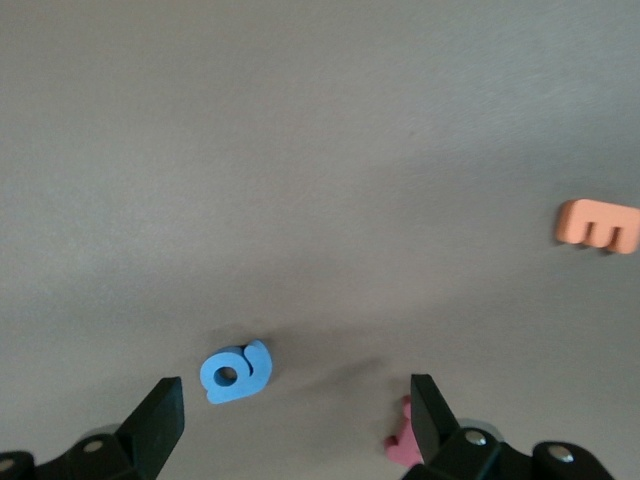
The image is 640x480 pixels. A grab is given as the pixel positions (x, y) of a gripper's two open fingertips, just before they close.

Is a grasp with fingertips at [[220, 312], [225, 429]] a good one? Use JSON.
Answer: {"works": true}

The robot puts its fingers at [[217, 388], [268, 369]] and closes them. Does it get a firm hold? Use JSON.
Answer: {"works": false, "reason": "too_narrow"}

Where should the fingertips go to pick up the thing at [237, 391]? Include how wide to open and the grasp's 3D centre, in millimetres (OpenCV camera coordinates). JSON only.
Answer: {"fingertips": [[225, 323], [252, 412]], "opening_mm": 46, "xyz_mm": [-40, 61, 186]}

